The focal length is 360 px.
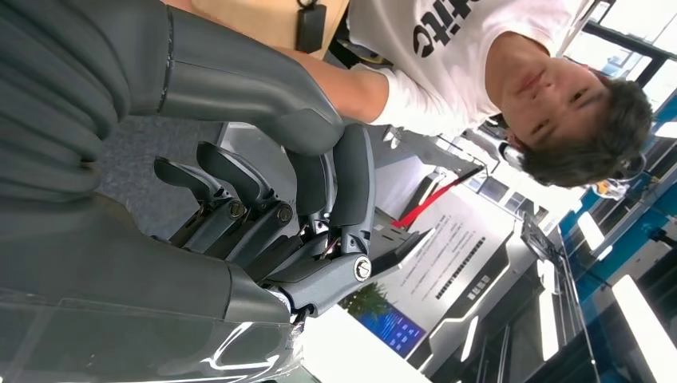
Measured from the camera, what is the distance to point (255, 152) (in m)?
1.729

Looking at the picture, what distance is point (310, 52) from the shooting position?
58.5cm
